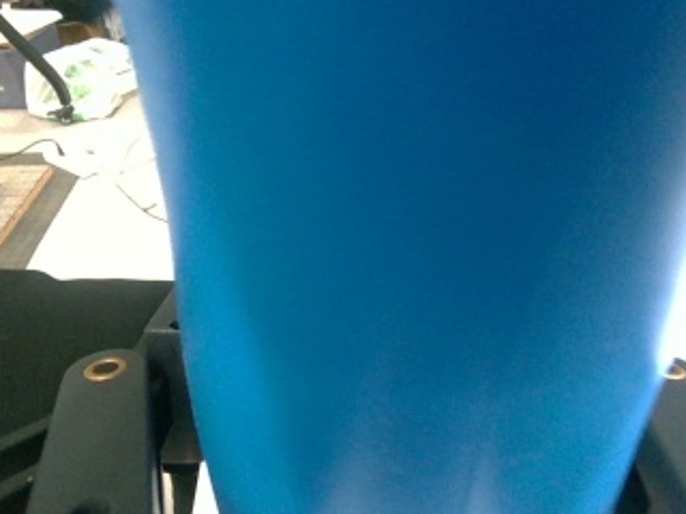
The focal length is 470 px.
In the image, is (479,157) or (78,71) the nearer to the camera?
(479,157)

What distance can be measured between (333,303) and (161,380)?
4.8 centimetres

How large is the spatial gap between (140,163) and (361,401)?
101.44 inches

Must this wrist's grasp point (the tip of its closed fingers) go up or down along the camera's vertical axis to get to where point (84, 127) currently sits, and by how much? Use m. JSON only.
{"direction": "up", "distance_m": 0.794}

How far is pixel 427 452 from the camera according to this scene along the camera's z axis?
54mm

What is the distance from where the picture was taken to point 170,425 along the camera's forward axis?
0.261 feet

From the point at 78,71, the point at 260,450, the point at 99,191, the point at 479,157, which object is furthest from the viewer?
the point at 78,71

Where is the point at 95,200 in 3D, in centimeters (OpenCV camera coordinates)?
(-115.0, -26.4, 208.9)

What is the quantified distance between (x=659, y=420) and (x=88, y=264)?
1.964 metres

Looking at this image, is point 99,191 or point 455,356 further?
point 99,191

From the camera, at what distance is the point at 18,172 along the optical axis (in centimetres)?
221.7

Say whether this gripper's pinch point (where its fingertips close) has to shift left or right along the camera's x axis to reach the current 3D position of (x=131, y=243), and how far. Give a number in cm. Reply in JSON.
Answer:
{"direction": "left", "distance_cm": 85.8}

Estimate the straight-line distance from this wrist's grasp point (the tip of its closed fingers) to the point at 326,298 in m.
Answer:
0.067

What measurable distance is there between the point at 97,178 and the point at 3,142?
90.7 centimetres

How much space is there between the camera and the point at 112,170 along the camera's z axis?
2.309 metres

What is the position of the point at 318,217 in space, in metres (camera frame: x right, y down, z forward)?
(-0.002, -0.004, 0.042)

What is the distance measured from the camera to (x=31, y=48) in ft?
9.341

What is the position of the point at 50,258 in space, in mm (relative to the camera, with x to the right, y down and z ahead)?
(-1167, 4, 1778)

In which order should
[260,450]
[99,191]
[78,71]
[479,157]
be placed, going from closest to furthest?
[479,157], [260,450], [99,191], [78,71]

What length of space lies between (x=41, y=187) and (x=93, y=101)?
46.85 inches

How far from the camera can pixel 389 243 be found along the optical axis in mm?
42

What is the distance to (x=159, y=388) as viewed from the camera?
77 millimetres

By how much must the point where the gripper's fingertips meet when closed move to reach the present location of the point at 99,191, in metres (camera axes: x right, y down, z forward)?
(-1.160, -0.318, 2.030)

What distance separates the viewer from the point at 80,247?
5.973 feet

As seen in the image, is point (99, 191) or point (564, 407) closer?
point (564, 407)

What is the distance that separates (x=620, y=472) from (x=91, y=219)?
2228 mm

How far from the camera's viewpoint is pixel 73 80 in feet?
10.244
